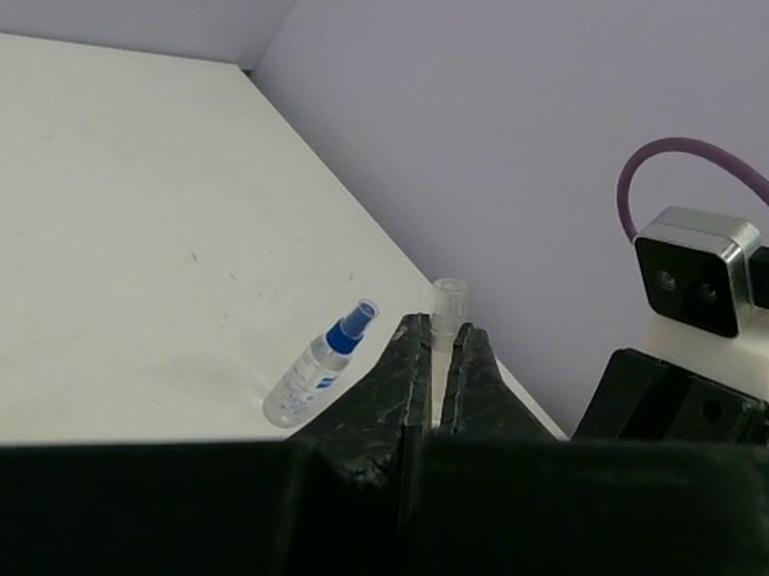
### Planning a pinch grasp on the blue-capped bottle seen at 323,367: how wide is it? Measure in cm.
3.1 cm

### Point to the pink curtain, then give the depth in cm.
I don't see any pink curtain in this image.

